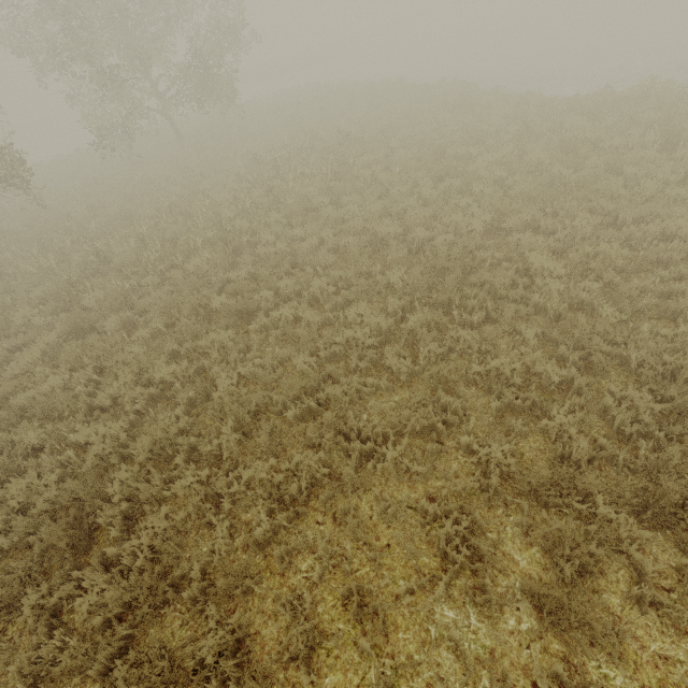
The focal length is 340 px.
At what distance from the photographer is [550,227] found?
294 inches

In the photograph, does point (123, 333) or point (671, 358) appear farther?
point (123, 333)

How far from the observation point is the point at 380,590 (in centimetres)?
371

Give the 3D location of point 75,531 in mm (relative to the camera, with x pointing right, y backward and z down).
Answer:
(-3332, -4273, 2330)

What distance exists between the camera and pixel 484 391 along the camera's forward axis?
520 centimetres

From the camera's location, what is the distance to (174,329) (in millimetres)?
7426

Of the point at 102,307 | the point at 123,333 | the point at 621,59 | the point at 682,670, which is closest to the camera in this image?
the point at 682,670

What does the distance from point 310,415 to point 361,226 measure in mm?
5419

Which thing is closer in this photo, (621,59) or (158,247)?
(158,247)

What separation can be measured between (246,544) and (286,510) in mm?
605

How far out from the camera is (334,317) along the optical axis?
703 centimetres

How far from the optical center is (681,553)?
11.3ft

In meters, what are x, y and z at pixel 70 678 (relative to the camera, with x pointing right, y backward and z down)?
(-2.79, -3.50, 3.41)

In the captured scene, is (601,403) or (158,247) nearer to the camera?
(601,403)

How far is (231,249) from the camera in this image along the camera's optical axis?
9211 millimetres

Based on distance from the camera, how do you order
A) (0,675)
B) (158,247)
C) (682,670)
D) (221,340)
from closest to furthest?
(682,670) < (0,675) < (221,340) < (158,247)

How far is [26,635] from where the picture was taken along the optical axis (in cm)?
406

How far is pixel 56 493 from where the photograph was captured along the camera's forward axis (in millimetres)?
4977

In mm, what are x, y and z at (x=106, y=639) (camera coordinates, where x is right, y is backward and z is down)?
(-2468, -3582, 3073)

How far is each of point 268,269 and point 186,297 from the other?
1.96m

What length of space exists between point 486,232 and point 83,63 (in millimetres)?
18811

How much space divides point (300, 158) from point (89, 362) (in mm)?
10611
